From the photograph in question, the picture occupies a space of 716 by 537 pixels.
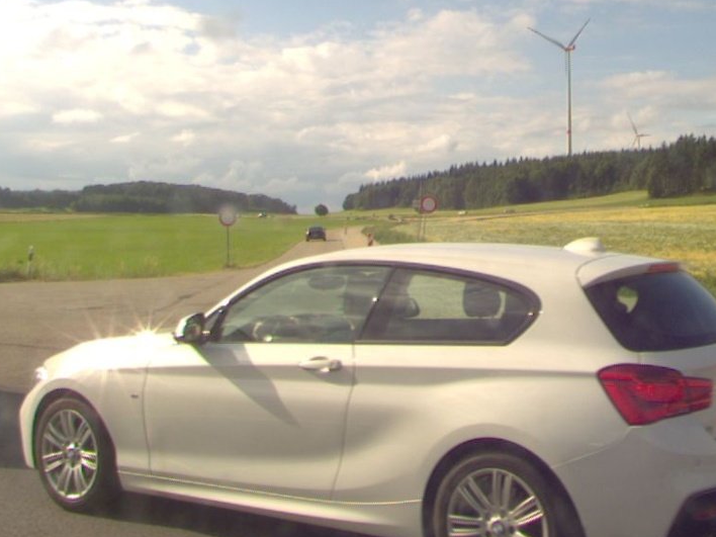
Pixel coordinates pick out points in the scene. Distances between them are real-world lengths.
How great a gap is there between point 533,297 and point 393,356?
2.21 feet

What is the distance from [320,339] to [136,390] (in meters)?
1.12

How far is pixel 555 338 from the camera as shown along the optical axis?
4.00 meters

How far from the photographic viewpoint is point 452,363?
418cm

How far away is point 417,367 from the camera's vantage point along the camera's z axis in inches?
168

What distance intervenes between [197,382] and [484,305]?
1.49 meters

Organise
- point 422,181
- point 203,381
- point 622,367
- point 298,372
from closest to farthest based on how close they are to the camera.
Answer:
1. point 622,367
2. point 298,372
3. point 203,381
4. point 422,181

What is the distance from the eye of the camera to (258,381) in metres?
4.78

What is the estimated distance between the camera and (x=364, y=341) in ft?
14.6

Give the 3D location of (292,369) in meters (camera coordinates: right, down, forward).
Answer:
(-0.28, 0.44, 4.65)

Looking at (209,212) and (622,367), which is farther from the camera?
(209,212)

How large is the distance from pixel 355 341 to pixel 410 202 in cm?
3872

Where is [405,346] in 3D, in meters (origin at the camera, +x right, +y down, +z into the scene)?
(0.22, 0.32, 4.29)

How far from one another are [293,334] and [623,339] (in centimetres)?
192

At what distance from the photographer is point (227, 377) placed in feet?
16.1

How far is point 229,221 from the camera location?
43.8 m

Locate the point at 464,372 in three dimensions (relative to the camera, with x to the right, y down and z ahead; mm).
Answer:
(455, 414, 4116)

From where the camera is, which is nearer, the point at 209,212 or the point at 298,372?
the point at 298,372

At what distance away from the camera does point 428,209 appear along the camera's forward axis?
42161 millimetres

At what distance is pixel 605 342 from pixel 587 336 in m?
0.08

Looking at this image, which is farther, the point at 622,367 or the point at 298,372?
the point at 298,372

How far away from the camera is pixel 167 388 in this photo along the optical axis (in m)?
5.14

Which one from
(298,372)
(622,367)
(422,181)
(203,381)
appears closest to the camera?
(622,367)
